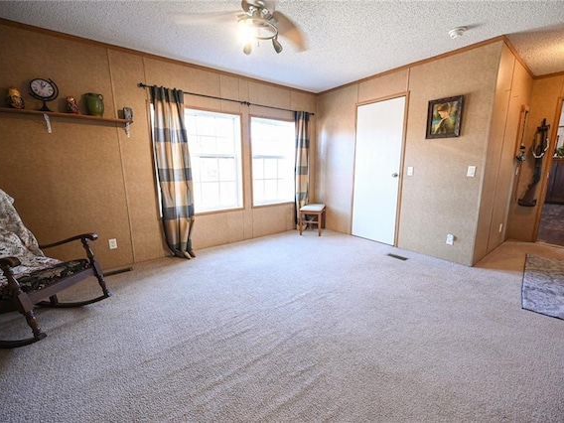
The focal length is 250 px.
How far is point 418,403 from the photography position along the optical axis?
4.13 feet

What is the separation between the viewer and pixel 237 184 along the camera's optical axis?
3.96 metres

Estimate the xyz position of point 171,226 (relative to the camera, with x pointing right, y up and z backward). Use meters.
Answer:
(-1.43, -0.20, -3.31)

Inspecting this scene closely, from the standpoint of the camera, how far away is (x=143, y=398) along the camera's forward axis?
137 cm

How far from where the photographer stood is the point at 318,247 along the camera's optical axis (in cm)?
368

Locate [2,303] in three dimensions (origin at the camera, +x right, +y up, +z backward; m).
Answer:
(-1.88, -0.62, -1.78)

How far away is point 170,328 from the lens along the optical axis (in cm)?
195

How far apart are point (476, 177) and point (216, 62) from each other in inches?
136

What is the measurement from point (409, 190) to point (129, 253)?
3.75 m

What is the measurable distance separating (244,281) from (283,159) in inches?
98.0

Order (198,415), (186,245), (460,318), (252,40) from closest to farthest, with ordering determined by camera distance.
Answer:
(198,415), (460,318), (252,40), (186,245)

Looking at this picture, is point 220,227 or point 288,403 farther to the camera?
point 220,227

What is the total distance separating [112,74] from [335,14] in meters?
2.46

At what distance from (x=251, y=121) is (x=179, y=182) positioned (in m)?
1.48

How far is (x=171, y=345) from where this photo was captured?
1.77m

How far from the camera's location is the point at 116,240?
10.1 feet

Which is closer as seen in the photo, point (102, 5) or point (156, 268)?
point (102, 5)

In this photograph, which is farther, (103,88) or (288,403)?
(103,88)

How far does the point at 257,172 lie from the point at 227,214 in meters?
0.88

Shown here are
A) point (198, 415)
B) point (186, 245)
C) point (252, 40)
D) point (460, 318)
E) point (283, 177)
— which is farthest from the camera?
point (283, 177)

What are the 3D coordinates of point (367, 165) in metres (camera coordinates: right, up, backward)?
(1.39, 0.74, -3.86)

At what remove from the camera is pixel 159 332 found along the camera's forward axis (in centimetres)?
191

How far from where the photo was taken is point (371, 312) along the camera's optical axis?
2.06 m
